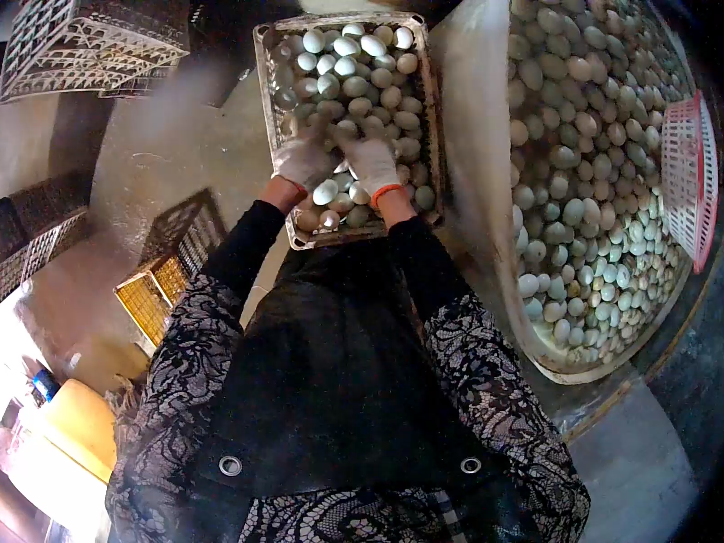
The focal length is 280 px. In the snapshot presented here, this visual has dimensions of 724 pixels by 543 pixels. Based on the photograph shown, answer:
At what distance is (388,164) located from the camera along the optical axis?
37.9cm

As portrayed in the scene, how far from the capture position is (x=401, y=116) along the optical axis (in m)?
0.464

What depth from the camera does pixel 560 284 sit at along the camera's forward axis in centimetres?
45.3

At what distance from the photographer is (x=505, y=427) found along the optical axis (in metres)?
0.181

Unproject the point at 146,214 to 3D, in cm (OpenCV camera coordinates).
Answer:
(-102.5, -28.7, 101.9)

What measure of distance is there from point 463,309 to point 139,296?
1.448 metres

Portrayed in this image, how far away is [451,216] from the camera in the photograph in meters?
0.515

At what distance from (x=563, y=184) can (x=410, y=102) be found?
0.323 metres

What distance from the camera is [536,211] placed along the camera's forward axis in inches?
14.92

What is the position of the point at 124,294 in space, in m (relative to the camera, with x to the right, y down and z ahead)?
(-1.160, 0.105, 0.992)

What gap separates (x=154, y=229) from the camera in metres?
1.072

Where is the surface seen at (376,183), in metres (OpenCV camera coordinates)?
(0.022, -0.122, 0.372)

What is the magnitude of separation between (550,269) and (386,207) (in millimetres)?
335

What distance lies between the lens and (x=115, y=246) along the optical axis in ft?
3.467

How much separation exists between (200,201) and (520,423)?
1.291m

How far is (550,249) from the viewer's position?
41.2 cm
